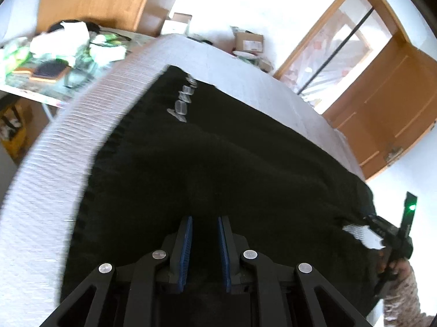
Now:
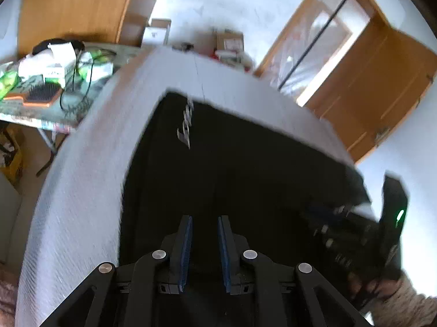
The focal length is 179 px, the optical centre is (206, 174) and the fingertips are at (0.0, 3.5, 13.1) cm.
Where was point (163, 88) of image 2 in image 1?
[166, 64]
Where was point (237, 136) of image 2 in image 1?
[243, 123]
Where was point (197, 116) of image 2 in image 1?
[198, 95]
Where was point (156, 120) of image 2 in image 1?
[148, 92]
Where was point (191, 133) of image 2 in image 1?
[189, 111]
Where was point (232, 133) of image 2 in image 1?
[237, 119]
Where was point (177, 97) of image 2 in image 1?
[177, 71]
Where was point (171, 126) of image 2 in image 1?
[165, 100]
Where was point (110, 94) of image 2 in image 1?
[111, 70]
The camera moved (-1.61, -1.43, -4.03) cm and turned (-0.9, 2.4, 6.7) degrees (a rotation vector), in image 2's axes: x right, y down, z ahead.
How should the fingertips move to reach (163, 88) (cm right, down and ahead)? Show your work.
In image 1: (166, 64)
Lens distortion: too large to triangulate
Estimated depth ≈ 27.6 cm
Right of the camera ≈ -7.4 cm
Down from the camera ≈ -14.8 cm
From the fingertips = (right, down, depth) - fingertips = (-7.4, -14.8, 27.6) - (0.0, 3.5, 13.1) = (-7.4, -18.3, 14.5) cm
Between the fingers? no
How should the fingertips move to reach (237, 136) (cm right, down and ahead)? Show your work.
In image 1: (243, 123)
Lens distortion: too large to triangulate
Estimated depth ≈ 24.7 cm
Right of the camera = (x - centre x) * depth / focal length = (237 - 206) * 24.7 / 179 = 4.3 cm
Down from the camera = (y - centre y) * depth / focal length = (136 - 174) * 24.7 / 179 = -5.2 cm
From the fingertips = (right, down, depth) - fingertips = (4.3, -5.2, 24.7) - (0.0, 3.5, 13.1) = (4.3, -8.7, 11.6) cm
Between the fingers? no
